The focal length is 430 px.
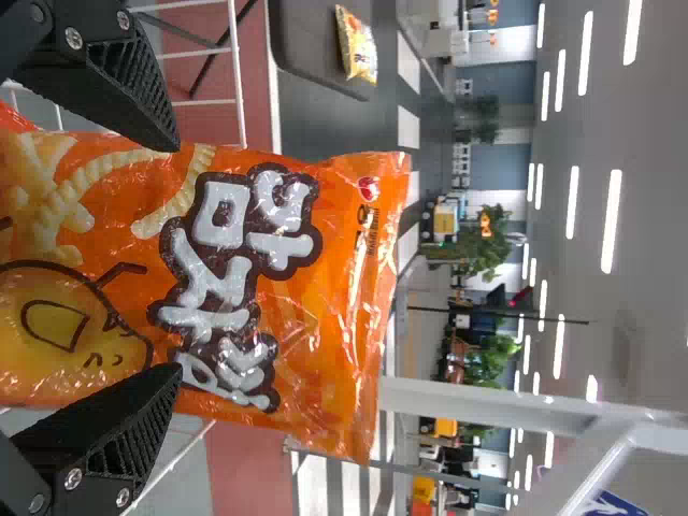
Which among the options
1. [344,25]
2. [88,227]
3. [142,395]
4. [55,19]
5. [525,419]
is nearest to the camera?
[55,19]

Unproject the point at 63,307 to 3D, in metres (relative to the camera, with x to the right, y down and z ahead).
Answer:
(-0.123, 0.023, 0.182)

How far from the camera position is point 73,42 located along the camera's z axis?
0.10 m

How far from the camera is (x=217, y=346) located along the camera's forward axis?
0.623 feet

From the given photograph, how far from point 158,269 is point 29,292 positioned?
2.12 inches

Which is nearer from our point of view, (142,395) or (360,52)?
(142,395)

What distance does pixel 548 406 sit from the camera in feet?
0.79

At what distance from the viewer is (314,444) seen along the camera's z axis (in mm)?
214

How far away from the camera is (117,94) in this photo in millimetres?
117

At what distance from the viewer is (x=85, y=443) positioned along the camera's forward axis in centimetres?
10.1

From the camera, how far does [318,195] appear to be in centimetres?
20.2

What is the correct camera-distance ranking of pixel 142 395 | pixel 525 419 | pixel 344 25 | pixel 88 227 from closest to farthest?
1. pixel 142 395
2. pixel 88 227
3. pixel 525 419
4. pixel 344 25

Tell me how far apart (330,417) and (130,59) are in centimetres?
16.8

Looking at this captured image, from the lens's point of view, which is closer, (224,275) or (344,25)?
(224,275)

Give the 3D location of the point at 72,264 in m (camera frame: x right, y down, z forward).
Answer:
(-0.117, 0.004, 0.178)

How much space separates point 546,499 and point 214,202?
7.10 inches

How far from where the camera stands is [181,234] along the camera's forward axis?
7.25 inches

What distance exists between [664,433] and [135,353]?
26.0 cm

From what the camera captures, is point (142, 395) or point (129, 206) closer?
point (142, 395)

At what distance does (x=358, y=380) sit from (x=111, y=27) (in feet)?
0.54

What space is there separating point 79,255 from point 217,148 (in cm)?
7.7

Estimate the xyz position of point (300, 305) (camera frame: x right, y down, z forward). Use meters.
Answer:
(-0.022, 0.023, 0.193)

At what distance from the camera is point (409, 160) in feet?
0.79
